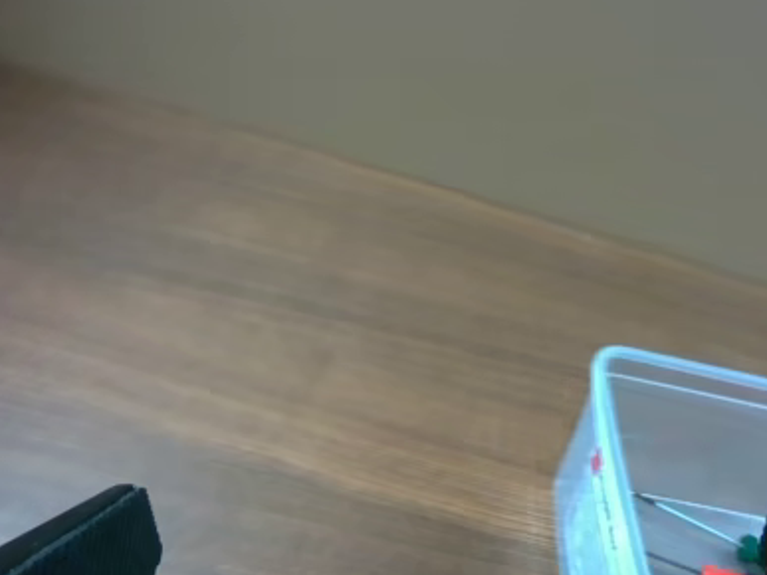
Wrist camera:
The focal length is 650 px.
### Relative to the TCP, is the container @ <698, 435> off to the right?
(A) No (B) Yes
B

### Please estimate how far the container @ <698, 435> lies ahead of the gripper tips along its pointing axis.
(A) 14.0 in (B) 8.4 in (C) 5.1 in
B

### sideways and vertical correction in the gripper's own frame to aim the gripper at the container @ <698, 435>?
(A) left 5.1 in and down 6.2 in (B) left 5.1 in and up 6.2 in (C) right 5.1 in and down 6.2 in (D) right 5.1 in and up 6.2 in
C

